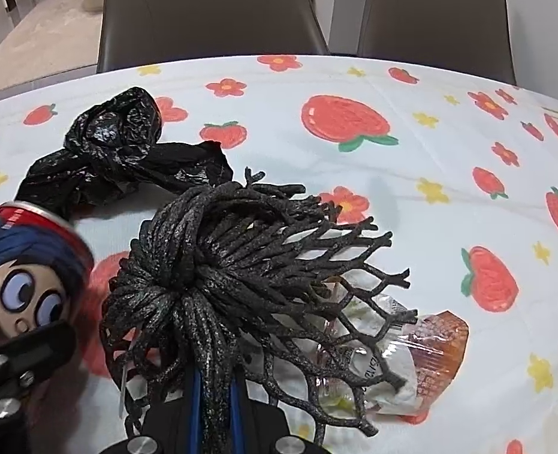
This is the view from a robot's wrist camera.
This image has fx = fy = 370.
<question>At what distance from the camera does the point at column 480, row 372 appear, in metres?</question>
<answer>0.173 m</answer>
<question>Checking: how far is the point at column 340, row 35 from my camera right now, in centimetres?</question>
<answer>189.8 cm</answer>
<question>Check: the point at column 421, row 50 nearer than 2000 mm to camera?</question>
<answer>yes</answer>
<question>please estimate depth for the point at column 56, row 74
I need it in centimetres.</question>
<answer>182.4 cm</answer>
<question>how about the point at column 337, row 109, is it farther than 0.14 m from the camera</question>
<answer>yes</answer>
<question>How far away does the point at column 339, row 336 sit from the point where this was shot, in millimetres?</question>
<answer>133 mm</answer>
